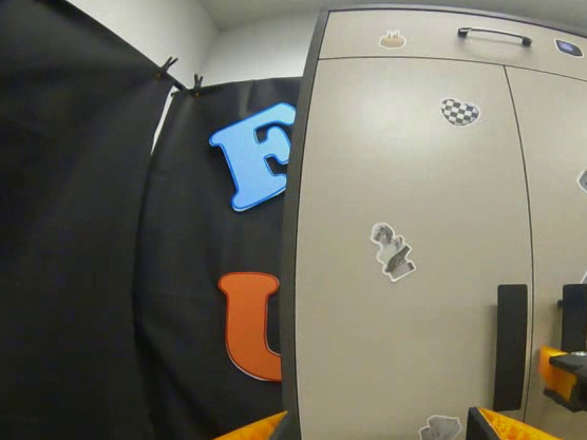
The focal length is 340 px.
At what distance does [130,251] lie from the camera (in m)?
0.784

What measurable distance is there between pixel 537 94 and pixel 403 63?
173 millimetres

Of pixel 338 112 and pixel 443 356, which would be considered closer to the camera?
pixel 443 356

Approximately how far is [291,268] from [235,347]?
1.701 ft

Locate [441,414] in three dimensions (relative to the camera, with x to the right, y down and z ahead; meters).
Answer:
(0.133, 0.213, 0.252)

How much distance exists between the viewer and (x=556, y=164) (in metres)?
0.283

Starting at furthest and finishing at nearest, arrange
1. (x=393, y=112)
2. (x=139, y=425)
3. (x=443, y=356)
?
(x=139, y=425) > (x=393, y=112) > (x=443, y=356)

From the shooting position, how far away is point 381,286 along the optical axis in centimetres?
30.1

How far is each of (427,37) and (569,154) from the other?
25.8cm

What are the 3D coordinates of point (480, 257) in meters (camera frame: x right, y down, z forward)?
(0.176, 0.038, 0.282)

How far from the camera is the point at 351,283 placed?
309 mm

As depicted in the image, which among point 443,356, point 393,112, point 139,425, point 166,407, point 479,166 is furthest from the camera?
point 166,407

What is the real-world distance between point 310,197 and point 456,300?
0.599 feet

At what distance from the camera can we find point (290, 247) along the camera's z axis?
0.328 meters

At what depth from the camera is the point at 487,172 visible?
0.992ft

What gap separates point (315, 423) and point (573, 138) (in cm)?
46.6

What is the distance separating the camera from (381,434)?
0.263 metres

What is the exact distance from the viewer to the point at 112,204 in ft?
2.401

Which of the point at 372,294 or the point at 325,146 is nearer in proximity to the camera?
the point at 372,294

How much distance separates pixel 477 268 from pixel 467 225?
5.0 cm

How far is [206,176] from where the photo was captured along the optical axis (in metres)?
0.890

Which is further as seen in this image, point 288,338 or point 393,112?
point 393,112

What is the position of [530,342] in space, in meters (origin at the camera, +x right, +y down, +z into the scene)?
(0.222, 0.131, 0.244)
